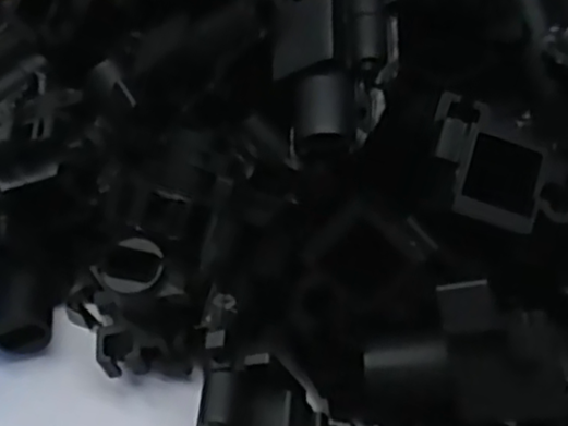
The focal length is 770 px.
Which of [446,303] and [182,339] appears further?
[182,339]

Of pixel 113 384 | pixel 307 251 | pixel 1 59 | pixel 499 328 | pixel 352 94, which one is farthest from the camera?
pixel 1 59

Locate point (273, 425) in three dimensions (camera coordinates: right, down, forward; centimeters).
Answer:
(-0.4, 8.5, 30.8)

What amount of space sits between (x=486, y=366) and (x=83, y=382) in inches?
8.08

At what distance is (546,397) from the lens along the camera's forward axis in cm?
26.7

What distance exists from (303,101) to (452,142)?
7.5 centimetres

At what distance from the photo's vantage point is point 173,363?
1.242 ft

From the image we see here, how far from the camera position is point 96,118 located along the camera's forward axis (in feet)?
1.347

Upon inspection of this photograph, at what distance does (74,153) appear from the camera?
369 millimetres

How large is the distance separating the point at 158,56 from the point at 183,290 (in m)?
0.117

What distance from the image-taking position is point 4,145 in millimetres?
381

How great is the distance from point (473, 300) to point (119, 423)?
0.605 ft

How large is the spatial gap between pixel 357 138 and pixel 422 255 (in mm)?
62

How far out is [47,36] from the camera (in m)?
0.428

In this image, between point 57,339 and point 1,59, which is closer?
point 57,339

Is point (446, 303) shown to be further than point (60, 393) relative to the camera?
No

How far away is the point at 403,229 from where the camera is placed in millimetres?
301

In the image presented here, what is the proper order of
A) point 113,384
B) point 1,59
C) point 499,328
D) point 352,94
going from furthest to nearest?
point 1,59 → point 113,384 → point 352,94 → point 499,328

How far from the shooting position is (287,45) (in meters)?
0.351

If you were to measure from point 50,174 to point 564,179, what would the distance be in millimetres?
235

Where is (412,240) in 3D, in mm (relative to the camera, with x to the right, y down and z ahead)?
(50, 11, 300)

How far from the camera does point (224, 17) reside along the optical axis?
358mm

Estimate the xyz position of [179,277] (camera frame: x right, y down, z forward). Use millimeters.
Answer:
(-47, 29, 344)
